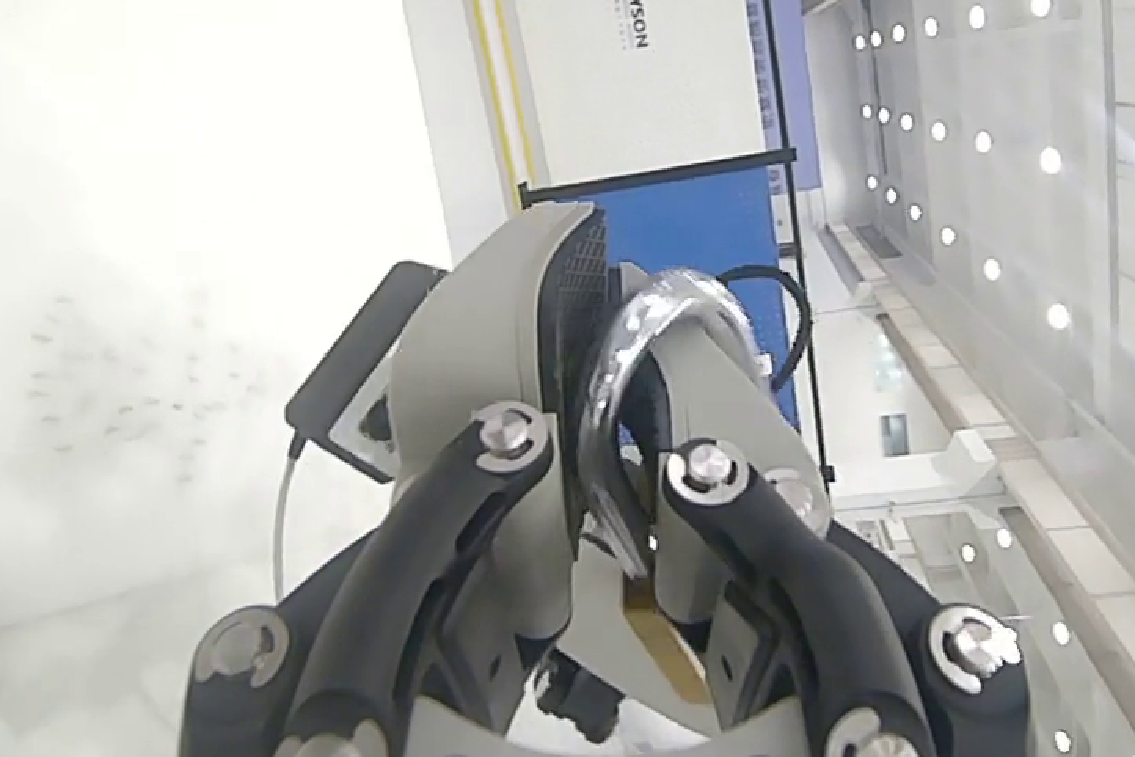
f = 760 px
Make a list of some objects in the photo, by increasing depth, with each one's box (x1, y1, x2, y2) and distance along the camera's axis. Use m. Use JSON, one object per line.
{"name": "black rectangular device", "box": [284, 261, 447, 482], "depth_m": 0.230}
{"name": "blue barrier panel", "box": [589, 168, 797, 426], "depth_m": 3.056}

